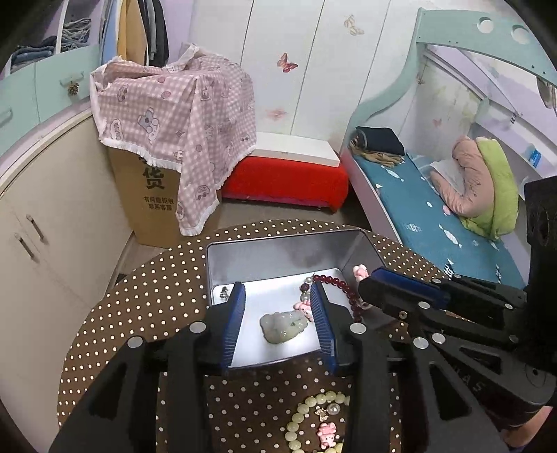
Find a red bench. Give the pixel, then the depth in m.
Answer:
(285, 181), 1.257 m

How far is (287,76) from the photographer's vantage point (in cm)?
108.4

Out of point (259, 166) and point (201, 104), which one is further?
point (259, 166)

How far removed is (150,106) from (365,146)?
3.738 feet

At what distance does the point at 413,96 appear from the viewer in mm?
1095

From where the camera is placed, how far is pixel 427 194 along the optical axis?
3.564 feet

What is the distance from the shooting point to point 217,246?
0.531 ft

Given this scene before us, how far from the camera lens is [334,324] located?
8.2 centimetres

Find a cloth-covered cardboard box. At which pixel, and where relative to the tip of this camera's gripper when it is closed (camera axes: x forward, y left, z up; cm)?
[156, 188], offset (66.5, 51.9, 22.8)

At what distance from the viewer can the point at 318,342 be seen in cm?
18.4

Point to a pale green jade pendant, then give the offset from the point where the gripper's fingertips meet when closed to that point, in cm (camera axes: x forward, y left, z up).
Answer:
(283, 325), offset (5.1, -0.4, -4.7)

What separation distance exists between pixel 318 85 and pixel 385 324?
1.42 metres

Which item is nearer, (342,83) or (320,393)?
(320,393)

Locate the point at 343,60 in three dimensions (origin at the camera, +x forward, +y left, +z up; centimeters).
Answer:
(98.5, -40.4, 108.9)

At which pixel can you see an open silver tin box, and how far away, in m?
(278, 254), 0.190 m

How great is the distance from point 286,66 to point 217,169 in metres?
0.85

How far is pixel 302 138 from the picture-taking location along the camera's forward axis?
1388mm

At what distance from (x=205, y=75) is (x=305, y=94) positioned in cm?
85.0

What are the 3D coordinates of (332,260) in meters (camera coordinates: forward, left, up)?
(0.222, -0.056, -0.028)

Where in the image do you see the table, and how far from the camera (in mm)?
[146,299], 181 mm

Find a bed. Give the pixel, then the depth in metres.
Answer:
[434,216], 0.941 metres

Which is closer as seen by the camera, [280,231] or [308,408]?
[308,408]

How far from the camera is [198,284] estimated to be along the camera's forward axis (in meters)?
0.21
